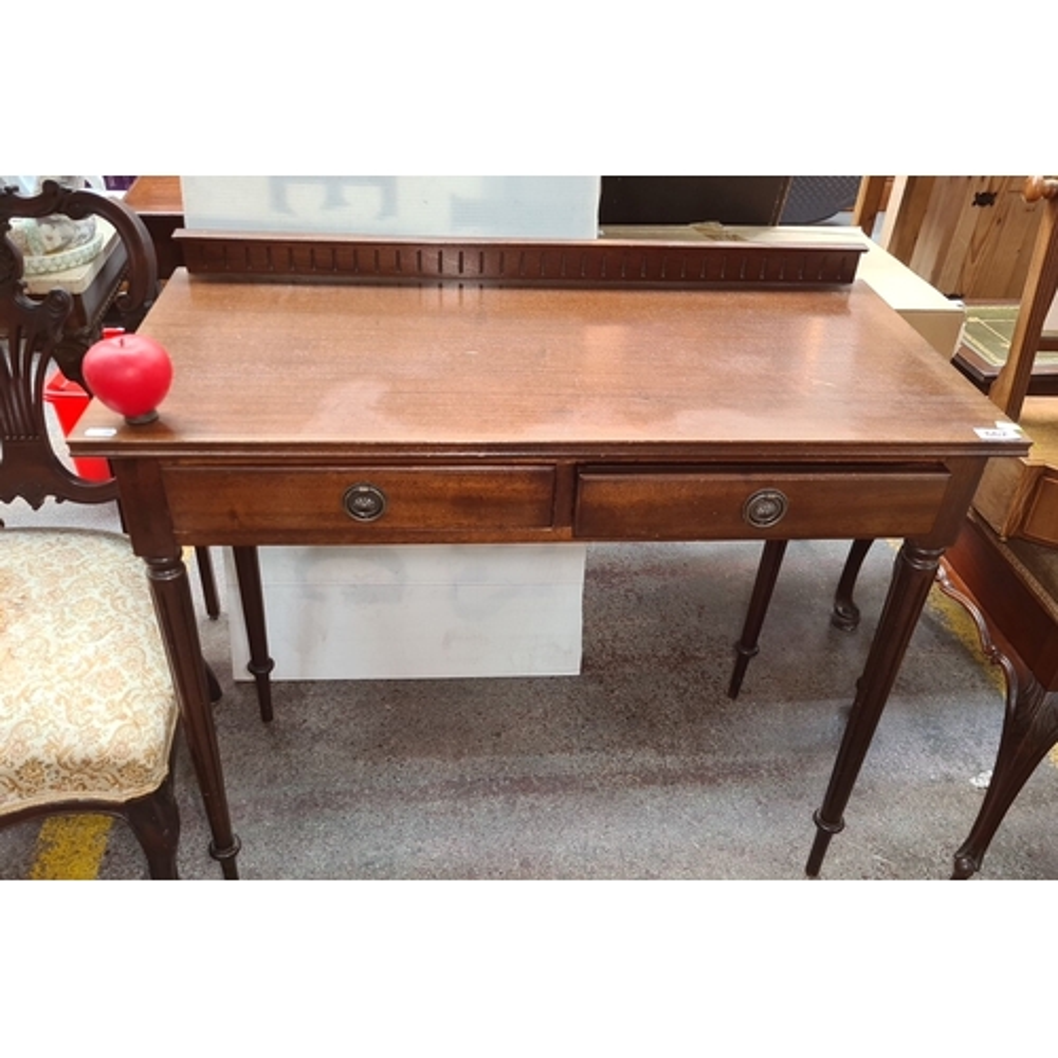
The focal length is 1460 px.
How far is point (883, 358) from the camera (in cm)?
174.8
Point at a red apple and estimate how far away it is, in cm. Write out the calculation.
Pixel: (130, 375)
Opposite edges: (94, 345), (159, 403)
Size in pixels = sqrt((159 - 94)^2 + (403 - 345)^2) = 87 px
Physical size: about 8.8 cm
Depth = focal length * physical size / size in pixels = 1460 * 8.8 / 87 = 147.7 cm
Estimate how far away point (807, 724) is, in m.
2.328
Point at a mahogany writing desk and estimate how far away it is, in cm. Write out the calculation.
Pixel: (544, 439)
Opposite edges: (70, 439), (1027, 447)
Size in pixels = sqrt((1027 - 70)^2 + (447 - 439)^2) = 957 px
Physical size: about 106.3 cm
Depth = focal length * physical size / size in pixels = 1460 * 106.3 / 957 = 162.2 cm
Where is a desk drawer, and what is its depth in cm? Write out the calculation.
Pixel: (356, 500)
Opposite edges: (170, 504), (551, 500)
Size in pixels = sqrt((551 - 170)^2 + (504 - 500)^2) = 381 px
Physical size: about 41.3 cm
Depth = focal length * physical size / size in pixels = 1460 * 41.3 / 381 = 158.3 cm
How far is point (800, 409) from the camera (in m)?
1.633
